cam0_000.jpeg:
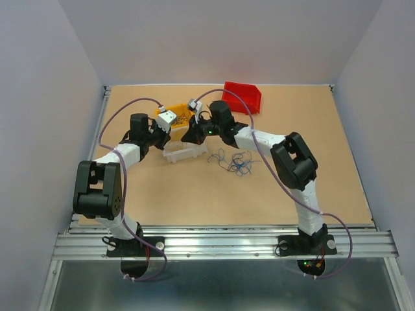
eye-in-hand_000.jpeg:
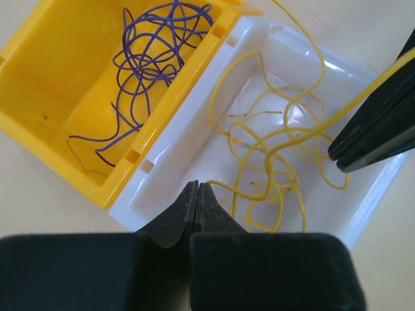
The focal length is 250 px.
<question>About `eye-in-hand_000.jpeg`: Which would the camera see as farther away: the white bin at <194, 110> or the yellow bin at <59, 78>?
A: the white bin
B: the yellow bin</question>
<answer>B</answer>
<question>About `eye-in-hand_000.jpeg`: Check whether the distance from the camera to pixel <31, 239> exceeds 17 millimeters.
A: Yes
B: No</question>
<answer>A</answer>
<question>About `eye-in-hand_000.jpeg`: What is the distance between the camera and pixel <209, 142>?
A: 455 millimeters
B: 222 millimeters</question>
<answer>B</answer>
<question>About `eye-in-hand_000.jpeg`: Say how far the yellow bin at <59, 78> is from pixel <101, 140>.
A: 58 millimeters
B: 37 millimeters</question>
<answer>A</answer>
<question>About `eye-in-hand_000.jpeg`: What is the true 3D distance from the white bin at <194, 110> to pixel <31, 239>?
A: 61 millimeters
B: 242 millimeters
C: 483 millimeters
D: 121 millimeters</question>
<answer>D</answer>
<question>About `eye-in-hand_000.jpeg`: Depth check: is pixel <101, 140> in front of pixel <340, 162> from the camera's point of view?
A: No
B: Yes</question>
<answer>A</answer>
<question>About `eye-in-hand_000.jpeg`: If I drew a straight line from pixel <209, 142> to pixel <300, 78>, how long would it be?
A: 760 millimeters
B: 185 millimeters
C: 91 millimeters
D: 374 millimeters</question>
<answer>C</answer>
